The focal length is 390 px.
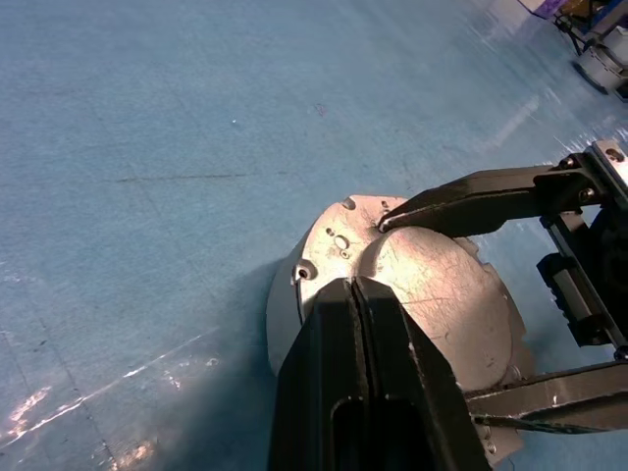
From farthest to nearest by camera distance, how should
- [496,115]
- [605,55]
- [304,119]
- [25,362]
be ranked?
1. [605,55]
2. [496,115]
3. [304,119]
4. [25,362]

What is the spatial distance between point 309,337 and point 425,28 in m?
0.385

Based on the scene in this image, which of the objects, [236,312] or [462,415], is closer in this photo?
[462,415]

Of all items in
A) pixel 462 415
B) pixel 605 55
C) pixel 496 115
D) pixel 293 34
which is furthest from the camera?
pixel 605 55

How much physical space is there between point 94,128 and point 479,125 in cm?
28.2

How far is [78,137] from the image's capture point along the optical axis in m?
0.142

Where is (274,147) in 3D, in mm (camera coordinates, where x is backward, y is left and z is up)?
(-188, 20, 44)

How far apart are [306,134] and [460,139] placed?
140 millimetres

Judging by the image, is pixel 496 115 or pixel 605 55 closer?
pixel 496 115

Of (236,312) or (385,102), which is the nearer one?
(236,312)

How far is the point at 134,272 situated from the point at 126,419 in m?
0.045

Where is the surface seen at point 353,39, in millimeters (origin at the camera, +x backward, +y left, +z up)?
(-289, -28, 149)

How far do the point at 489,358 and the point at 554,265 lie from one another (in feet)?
0.200

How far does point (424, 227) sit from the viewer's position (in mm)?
137

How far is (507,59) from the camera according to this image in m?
0.451

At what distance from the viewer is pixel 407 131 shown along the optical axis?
25.5 centimetres

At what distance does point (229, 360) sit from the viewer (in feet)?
0.413

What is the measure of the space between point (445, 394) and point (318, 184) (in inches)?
5.42

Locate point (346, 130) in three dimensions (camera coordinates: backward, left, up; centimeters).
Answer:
(-22.4, -1.8, 6.1)

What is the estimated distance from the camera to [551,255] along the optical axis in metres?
0.157

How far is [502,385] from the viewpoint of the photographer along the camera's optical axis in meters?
0.112

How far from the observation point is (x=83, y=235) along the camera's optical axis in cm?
12.5

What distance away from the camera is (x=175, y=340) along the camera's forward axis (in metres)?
0.121
